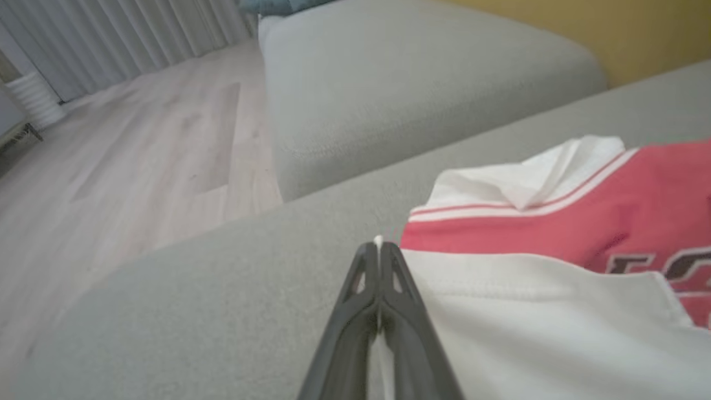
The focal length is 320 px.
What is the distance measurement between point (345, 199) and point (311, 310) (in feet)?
0.383

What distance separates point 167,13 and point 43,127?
1377mm

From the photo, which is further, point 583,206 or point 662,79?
point 662,79

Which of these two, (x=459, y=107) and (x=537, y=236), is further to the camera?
(x=459, y=107)

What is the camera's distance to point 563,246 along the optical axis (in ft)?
0.531

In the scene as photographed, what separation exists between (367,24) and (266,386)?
0.831 m

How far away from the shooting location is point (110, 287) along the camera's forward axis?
11.77 inches

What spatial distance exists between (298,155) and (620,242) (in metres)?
0.401

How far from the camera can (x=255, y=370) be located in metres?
0.178

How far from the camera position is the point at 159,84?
8.674ft

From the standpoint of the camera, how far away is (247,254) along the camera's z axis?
0.884ft

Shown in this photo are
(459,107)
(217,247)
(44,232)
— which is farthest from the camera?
(44,232)

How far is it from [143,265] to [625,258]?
0.379m

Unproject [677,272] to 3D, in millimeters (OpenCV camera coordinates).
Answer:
(149, 33, 129)

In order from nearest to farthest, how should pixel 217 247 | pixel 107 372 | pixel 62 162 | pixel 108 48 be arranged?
pixel 107 372 → pixel 217 247 → pixel 62 162 → pixel 108 48

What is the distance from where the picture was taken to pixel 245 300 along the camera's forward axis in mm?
225

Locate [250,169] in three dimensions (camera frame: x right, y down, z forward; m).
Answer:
(-0.373, -0.106, 1.171)

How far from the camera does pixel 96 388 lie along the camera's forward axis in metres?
0.205

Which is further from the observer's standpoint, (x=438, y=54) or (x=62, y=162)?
(x=62, y=162)

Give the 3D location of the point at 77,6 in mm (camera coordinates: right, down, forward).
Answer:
(-2319, -1618, 2773)

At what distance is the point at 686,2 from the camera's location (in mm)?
401

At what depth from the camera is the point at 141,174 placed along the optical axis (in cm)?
138.1
